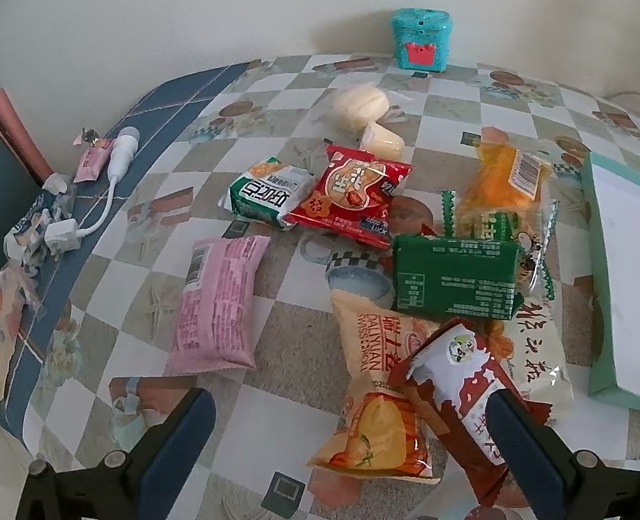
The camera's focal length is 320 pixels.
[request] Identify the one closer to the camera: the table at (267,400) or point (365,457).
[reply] point (365,457)
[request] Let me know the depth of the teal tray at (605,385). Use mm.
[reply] approximately 121 millimetres
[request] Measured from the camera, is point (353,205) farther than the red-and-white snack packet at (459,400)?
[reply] yes
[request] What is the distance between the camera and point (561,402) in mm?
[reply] approximately 131 millimetres
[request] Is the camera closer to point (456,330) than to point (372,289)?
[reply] yes
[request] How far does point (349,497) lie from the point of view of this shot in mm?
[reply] approximately 139 millimetres
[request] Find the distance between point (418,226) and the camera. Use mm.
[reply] approximately 235 millimetres
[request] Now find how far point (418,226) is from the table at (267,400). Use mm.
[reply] approximately 165 millimetres
